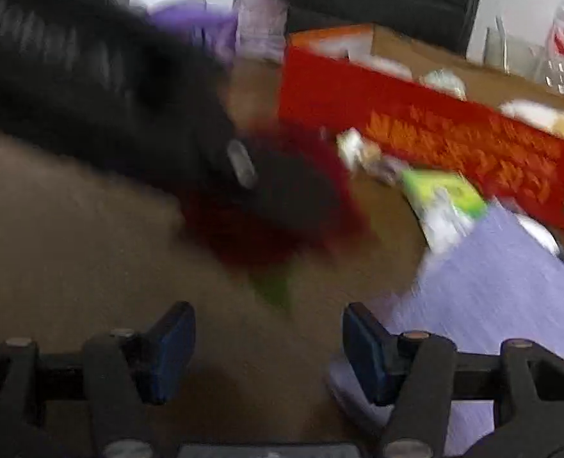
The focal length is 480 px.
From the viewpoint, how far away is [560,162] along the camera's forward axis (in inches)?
11.83

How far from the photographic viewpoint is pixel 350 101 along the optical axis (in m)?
0.37

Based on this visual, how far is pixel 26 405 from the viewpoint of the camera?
0.209 feet

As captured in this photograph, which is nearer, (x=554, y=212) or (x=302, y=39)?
(x=554, y=212)

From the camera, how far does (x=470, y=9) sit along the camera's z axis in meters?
0.52

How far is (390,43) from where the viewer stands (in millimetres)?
536

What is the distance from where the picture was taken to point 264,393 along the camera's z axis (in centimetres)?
17.3

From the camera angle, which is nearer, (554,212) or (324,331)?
(324,331)

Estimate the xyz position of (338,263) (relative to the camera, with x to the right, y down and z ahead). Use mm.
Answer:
(30, 18, 248)

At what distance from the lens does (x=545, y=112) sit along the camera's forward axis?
0.44 m

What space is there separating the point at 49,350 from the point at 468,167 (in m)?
0.30

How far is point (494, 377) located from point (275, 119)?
346 millimetres

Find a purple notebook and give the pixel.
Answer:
(506, 290)

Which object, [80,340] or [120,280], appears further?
[120,280]

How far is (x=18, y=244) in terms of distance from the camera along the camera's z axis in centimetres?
21.8

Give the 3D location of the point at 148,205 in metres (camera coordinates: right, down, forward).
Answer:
(-0.076, -0.013, 0.267)

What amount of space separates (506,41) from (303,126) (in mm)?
391

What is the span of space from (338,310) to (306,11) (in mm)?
525
